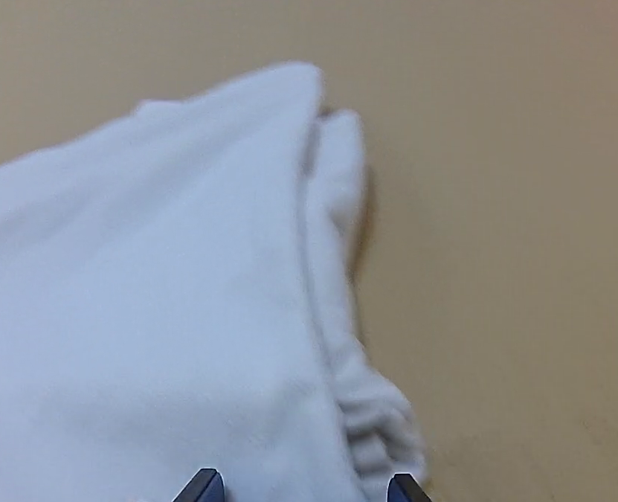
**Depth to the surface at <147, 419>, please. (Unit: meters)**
0.155 m.

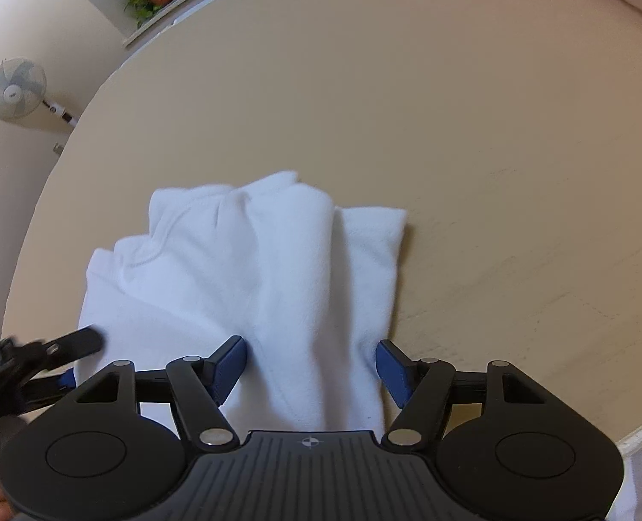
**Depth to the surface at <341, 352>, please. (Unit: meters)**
0.138 m.

